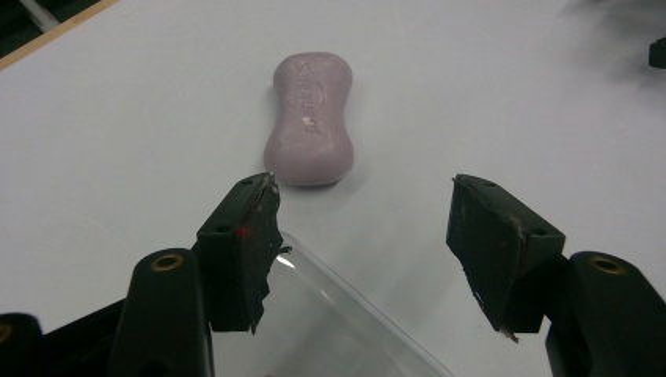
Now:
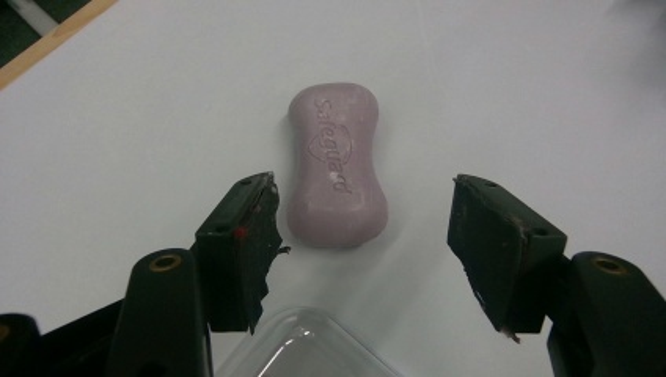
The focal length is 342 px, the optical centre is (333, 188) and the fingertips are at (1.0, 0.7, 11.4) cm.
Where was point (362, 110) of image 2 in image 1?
[336, 72]
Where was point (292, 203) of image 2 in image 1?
[269, 143]
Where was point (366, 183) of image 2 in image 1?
[334, 126]
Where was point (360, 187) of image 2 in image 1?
[328, 129]
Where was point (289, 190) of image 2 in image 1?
[268, 135]
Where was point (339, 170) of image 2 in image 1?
[312, 116]
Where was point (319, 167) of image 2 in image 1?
[294, 113]
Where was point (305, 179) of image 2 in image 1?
[281, 123]
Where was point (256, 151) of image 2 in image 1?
[244, 112]
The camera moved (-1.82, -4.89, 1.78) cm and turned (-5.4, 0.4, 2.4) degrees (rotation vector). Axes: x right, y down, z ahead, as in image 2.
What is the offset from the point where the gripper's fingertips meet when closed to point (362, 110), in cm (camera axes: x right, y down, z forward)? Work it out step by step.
Match in image 1: (336, 72)
Lens distortion: small
With the camera's turn undone = (336, 72) rotated by (5.4, -0.4, -2.4) degrees = (328, 35)
Disparity in y = 35 - 110 = -75 px
Pixels from centre = 35 - 188 = -153 px
Depth = (focal length × move down - pixels from centre × move ahead) / disparity = (342 × (-4.89) - (-153) × 1.78) / (-75) = (-1672.38 - (-272.34)) / (-75) = -1400.04 / (-75) = 18.7 cm
Right of the camera = (x - centre x) × depth / focal length = (362 - 333) × 18.7 / 342 = 1.6 cm
Down from the camera = (y - centre y) × depth / focal length = (110 - 188) × 18.7 / 342 = -4.3 cm
From the fingertips = (right, down, depth) - fingertips = (1.6, -4.3, 18.7) - (1.0, 0.7, 11.4) = (0.6, -5.0, 7.3) cm
Would closing now pinch that exact spot? no
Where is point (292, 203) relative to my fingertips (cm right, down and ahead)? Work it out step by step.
Match in image 1: (269, 143)
Lens distortion: small
With the camera's turn undone = (269, 143) rotated by (5.4, -0.4, -2.4) degrees = (263, 112)
Disparity in y = 112 - 203 = -91 px
Pixels from centre = 112 - 188 = -76 px
Depth = (focal length × move down - pixels from centre × move ahead) / disparity = (342 × (-4.89) - (-76) × 1.78) / (-91) = (-1672.38 - (-135.28)) / (-91) = -1537.1 / (-91) = 16.9 cm
Right of the camera = (x - centre x) × depth / focal length = (292 - 333) × 16.9 / 342 = -2.0 cm
Down from the camera = (y - centre y) × depth / focal length = (203 - 188) × 16.9 / 342 = 0.7 cm
From the fingertips = (right, down, depth) - fingertips = (-2.0, 0.7, 16.9) - (1.0, 0.7, 11.4) = (-3.0, 0.0, 5.5) cm
Would closing now pinch that exact spot? no
